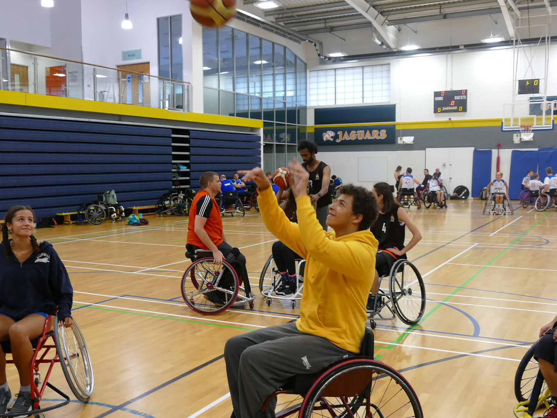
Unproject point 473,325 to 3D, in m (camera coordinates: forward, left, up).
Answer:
(4.77, -1.67, -1.01)

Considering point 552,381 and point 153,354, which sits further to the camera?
point 153,354

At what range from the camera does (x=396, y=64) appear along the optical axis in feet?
80.0

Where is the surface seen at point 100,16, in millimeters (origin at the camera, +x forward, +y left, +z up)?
(18150, 5932, 6378)

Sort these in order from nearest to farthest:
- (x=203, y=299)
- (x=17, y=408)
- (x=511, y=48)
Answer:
(x=17, y=408) → (x=203, y=299) → (x=511, y=48)

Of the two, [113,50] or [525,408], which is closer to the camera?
[525,408]

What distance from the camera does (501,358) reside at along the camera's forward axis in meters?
3.92

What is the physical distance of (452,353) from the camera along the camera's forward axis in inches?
158

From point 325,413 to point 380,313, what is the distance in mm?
2238

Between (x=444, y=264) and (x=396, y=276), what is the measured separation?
3.36 meters

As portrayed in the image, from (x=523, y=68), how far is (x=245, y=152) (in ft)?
38.3

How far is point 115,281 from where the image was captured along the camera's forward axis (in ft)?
21.8

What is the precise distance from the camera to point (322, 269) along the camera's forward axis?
7.82ft

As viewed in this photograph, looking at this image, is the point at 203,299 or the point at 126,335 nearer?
the point at 126,335

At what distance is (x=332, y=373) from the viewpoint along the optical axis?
2169 mm

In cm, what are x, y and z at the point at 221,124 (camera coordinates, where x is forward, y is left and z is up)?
(1926, 201, 296)

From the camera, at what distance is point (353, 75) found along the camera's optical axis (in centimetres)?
2551

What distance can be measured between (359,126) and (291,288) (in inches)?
816

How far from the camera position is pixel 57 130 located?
524 inches

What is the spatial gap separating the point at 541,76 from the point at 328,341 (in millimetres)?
22904

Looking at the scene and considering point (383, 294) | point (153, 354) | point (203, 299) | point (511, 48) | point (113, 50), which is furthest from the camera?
point (511, 48)

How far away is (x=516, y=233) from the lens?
37.9 ft

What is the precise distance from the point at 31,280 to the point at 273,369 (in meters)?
1.58
